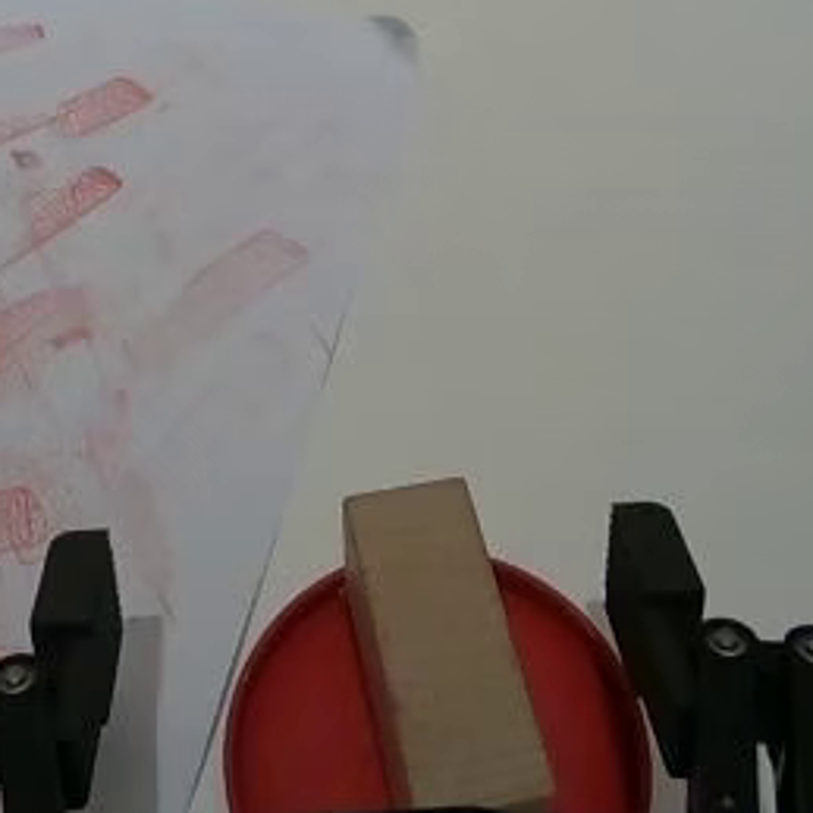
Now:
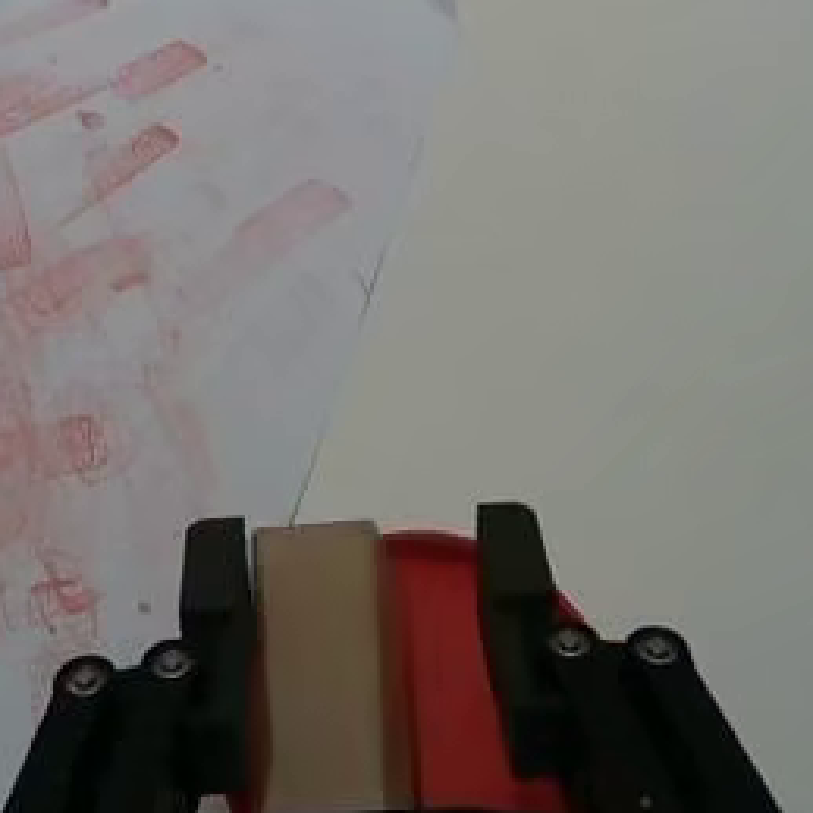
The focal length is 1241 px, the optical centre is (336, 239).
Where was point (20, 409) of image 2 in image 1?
out of view
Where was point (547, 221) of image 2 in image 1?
[520, 278]
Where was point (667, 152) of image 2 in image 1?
[642, 207]
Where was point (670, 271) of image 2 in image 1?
[649, 333]
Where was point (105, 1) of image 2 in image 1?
[41, 31]
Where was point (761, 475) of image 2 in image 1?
[751, 553]
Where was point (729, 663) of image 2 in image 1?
hidden
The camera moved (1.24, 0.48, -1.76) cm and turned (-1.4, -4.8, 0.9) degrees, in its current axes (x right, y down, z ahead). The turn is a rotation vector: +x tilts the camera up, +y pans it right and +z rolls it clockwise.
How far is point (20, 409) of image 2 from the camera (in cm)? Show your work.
Same point in image 1: out of view, so can't triangulate
Depth ≈ 24.7 cm
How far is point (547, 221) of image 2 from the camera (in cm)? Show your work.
Same point in image 1: (520, 278)
Lens distortion: small
Without the rotation = (520, 278) rotated by (1.4, 4.8, -0.9) degrees = (628, 244)
Disparity in x = 628 - 547 = 81 px
Pixels from centre = 628 - 336 = 292 px
Depth = (focal length × move right - pixels from centre × move ahead) / disparity = (1241 × 1.24 - 292 × (-1.76)) / 81 = (1538.84 - (-513.92)) / 81 = 2052.76 / 81 = 25.3 cm
